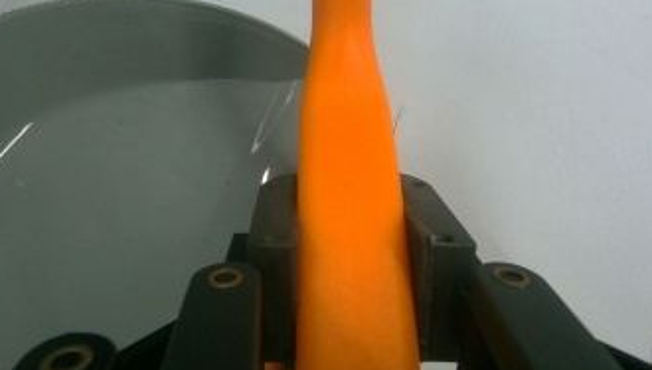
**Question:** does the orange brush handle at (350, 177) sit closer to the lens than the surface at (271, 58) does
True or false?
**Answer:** true

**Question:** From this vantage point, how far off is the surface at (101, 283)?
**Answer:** 14.4 cm

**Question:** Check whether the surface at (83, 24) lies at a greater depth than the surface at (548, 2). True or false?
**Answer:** false

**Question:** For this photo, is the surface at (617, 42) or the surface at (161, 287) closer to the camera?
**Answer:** the surface at (161, 287)

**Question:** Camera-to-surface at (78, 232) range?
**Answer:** 15.2 cm

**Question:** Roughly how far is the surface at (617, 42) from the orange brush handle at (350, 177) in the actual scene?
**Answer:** 19.3 cm

